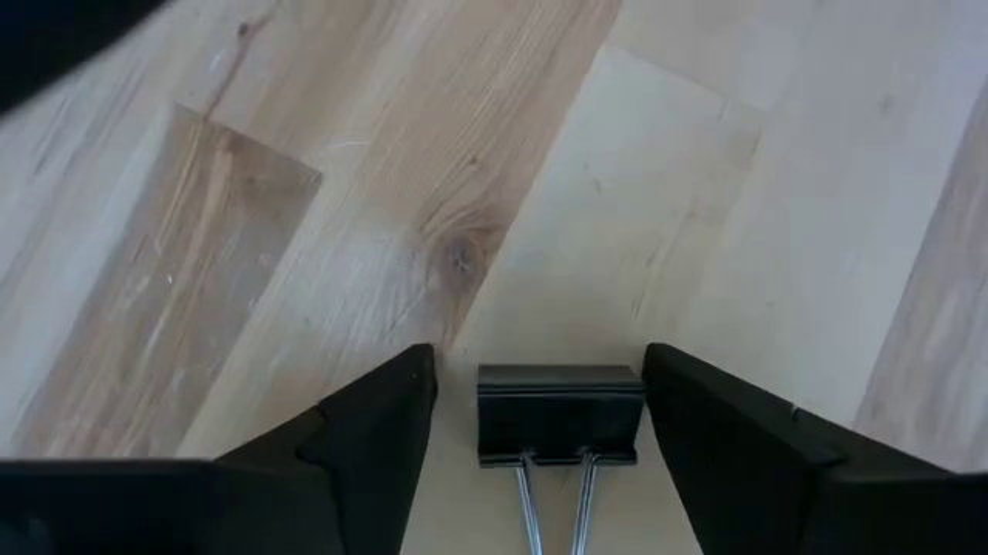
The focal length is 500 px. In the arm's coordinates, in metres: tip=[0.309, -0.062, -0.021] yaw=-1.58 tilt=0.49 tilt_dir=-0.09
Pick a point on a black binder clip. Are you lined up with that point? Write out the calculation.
Black binder clip: at (559, 409)
Spot straight below the gripper: (544, 369)
Gap right in the picture: about 0.000 m
Gap up in the picture: about -0.006 m
Picture right, in the arm's axes = (cos(yaw), sin(yaw)) = (cos(-1.58), sin(-1.58)) = (-0.009, -1.000)
Picture up, in the arm's axes = (-sin(yaw), cos(yaw)) = (1.000, -0.009)
Move = gap right * picture right + gap up * picture up = 0.000 * (-0.009, -1.000) + (-0.006) * (1.000, -0.009) = (-0.006, 0.000) m
Goal = tip + move = (0.309, -0.062) + (-0.006, 0.000) = (0.303, -0.062) m
Length of the move = sqrt((-0.006)^2 + 0.000^2) = 0.006 m
Lined up (within 0.02 m)? 0.006 < 0.02, so yes
